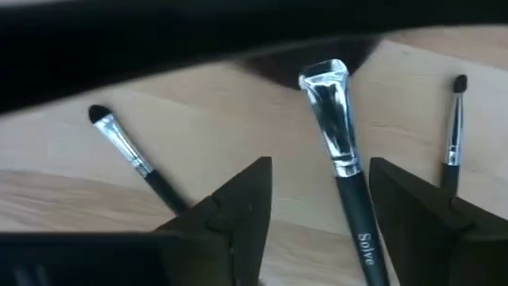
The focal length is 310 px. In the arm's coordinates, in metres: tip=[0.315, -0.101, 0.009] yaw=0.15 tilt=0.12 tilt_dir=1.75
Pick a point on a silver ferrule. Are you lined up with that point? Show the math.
Silver ferrule: pixel (324, 77)
Going straight down, the gripper lands at: (319, 152)
Gap right in the image ≈ 0.000 m
Gap up in the image ≈ 0.033 m
Image right, in the arm's axes = (cos(yaw), sin(yaw)) = (cos(0.15), sin(0.15)) = (0.989, 0.149)
Image up, in the arm's axes = (-sin(yaw), cos(yaw)) = (-0.149, 0.989)
Move = gap right · image right + gap up · image up = 0.000 · (0.989, 0.149) + 0.033 · (-0.149, 0.989) = (-0.005, 0.033) m
Goal = tip + move = (0.315, -0.101) + (-0.005, 0.033) = (0.310, -0.068) m
Length of the move = √((-0.005)² + 0.033²) = 0.033 m
Lined up (within 0.02 m)? 0.033 ≥ 0.02, so no
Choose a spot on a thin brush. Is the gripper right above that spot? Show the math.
Thin brush: pixel (102, 118)
Going straight down, the gripper lands at: (319, 152)
Gap right in the image ≈ -0.095 m
Gap up in the image ≈ 0.014 m
Image right, in the arm's axes = (cos(yaw), sin(yaw)) = (cos(0.15), sin(0.15)) = (0.989, 0.149)
Image up, in the arm's axes = (-sin(yaw), cos(yaw)) = (-0.149, 0.989)
Move = gap right · image right + gap up · image up = -0.095 · (0.989, 0.149) + 0.014 · (-0.149, 0.989) = (-0.096, 0.000) m
Goal = tip + move = (0.315, -0.101) + (-0.096, 0.000) = (0.219, -0.101) m
Length of the move = √((-0.096)² + 0.000²) = 0.096 m
Lined up (within 0.02 m)? 0.096 ≥ 0.02, so no
